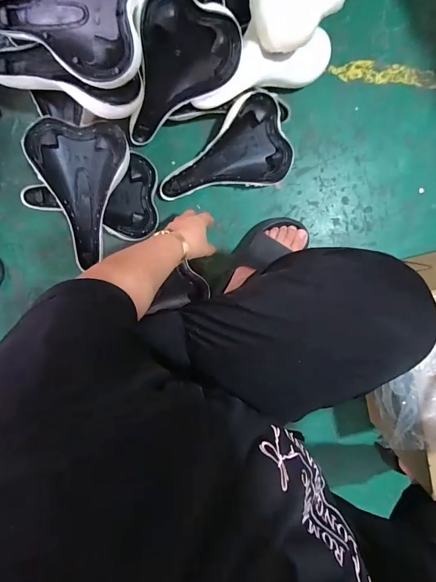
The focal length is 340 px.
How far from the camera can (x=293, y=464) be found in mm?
261

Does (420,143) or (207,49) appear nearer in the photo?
(207,49)

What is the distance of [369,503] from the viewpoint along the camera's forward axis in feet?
2.25

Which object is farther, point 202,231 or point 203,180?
point 203,180

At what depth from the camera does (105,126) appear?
589 millimetres

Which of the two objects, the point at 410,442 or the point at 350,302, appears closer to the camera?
the point at 350,302

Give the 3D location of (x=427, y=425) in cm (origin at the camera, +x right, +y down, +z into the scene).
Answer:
(32.8, 21.1, 52.5)

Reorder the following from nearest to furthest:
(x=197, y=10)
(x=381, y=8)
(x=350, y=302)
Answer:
(x=350, y=302), (x=197, y=10), (x=381, y=8)

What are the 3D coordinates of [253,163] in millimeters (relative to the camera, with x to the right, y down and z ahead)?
(69, -250, 658)

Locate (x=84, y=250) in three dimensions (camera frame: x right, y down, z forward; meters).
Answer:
(-0.250, -0.075, 0.630)

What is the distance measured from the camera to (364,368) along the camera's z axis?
0.34m

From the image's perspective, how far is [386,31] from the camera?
0.64 meters

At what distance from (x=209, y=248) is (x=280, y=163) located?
23.7 centimetres

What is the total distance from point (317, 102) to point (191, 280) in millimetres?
433

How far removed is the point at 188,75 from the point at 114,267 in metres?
0.38

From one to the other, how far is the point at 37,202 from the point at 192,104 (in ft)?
1.20

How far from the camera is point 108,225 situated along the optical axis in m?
0.65

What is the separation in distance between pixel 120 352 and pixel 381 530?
50.8cm

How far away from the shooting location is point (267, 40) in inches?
20.95

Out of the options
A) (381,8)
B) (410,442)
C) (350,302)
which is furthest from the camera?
(381,8)

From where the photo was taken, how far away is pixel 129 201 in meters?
0.67

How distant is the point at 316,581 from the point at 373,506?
0.55 m

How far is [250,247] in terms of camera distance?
26.75 inches
